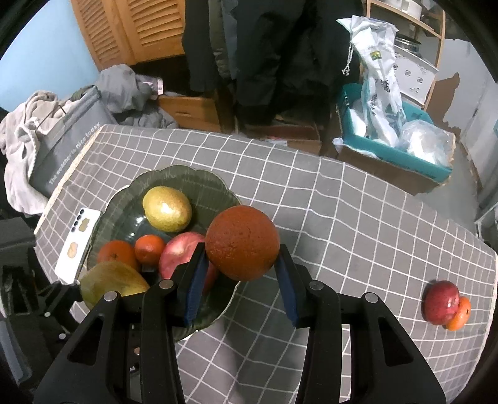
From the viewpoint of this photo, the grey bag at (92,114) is 15 in away.
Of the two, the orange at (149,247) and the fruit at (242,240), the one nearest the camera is the fruit.
